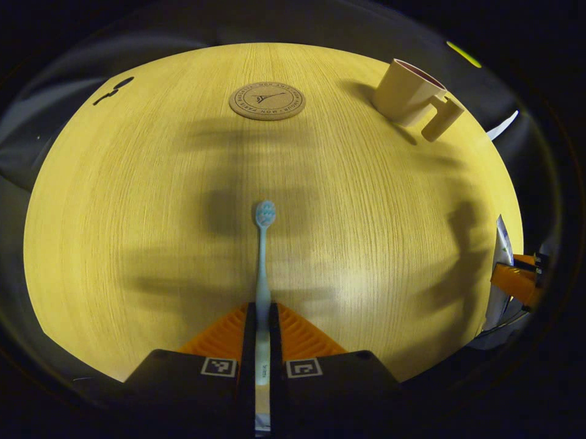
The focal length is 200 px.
Judging from the image, how far is the coaster at [268, 101] from the desk at [130, 213] (metres)? 0.206
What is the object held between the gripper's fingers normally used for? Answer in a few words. Cleaning teeth
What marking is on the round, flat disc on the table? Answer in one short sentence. It has a dark design in the middle with a ring of lettering around its edge.
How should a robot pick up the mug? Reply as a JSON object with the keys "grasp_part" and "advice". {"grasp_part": "handle", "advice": "Grip it firmly and keep it upright in case there is liquid inside."}
I want the one farther from the camera, the coaster at [268, 101] or the spot at [262, 255]. coaster
